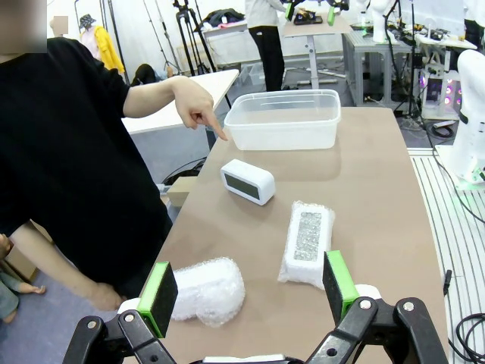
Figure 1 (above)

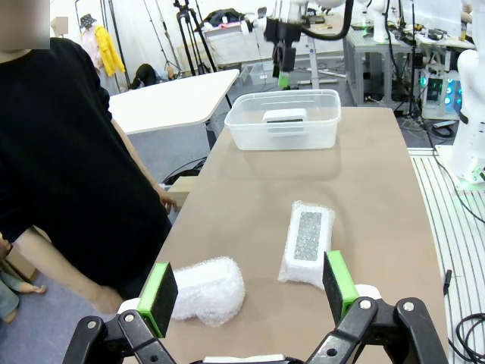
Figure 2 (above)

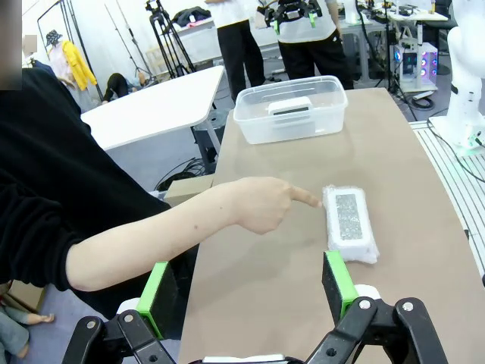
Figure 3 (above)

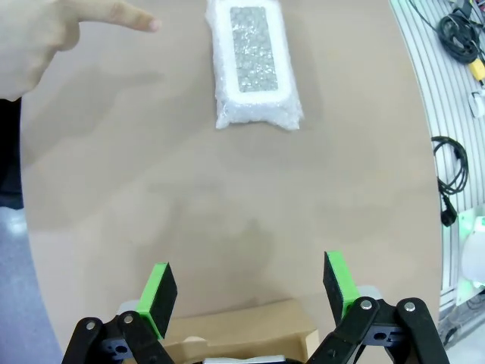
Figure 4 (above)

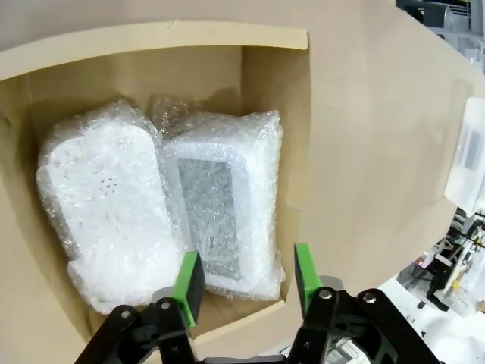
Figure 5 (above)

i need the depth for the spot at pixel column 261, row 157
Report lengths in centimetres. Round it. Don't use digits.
eighteen centimetres

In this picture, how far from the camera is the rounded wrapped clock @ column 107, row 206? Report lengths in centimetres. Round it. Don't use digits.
fifteen centimetres

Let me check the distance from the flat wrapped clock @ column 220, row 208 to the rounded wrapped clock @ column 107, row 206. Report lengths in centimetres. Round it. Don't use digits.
eight centimetres

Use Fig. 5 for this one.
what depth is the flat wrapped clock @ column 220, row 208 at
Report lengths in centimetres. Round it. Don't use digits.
nineteen centimetres

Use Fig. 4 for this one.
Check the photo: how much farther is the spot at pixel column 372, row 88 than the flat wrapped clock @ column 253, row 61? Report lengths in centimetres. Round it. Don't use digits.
seven centimetres

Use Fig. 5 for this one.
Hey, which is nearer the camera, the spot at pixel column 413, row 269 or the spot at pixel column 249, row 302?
the spot at pixel column 249, row 302

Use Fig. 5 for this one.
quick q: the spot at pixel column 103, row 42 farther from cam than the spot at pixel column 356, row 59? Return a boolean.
false

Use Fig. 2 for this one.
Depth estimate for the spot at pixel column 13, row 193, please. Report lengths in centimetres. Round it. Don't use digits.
forty-two centimetres

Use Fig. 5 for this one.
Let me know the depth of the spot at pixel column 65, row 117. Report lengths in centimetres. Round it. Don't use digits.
seventeen centimetres

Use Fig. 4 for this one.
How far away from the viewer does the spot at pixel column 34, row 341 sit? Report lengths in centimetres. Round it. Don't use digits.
one hundred ten centimetres

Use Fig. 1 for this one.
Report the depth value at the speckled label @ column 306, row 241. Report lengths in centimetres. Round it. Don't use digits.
forty-eight centimetres

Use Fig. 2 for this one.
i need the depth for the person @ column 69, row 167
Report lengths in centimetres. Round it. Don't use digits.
fifty centimetres

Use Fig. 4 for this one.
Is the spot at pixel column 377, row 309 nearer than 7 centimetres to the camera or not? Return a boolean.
false

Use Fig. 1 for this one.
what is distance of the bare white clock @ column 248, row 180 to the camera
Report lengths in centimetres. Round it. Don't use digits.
sixty-one centimetres

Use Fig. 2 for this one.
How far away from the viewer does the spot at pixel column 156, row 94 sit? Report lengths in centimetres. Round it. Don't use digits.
one hundred forty-five centimetres

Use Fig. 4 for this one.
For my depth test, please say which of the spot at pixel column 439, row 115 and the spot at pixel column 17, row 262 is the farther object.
the spot at pixel column 17, row 262

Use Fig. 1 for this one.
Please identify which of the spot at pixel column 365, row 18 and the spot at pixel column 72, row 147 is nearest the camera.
the spot at pixel column 72, row 147

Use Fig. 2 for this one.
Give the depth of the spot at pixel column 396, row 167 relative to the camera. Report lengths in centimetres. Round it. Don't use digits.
sixty-four centimetres

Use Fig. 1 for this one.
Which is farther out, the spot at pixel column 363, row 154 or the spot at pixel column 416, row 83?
the spot at pixel column 416, row 83

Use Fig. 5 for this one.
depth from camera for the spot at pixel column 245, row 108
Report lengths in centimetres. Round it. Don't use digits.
twenty-four centimetres

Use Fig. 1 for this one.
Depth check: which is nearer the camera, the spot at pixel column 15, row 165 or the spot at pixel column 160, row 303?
the spot at pixel column 160, row 303

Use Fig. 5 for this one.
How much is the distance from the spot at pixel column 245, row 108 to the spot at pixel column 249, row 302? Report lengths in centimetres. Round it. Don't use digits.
eighteen centimetres

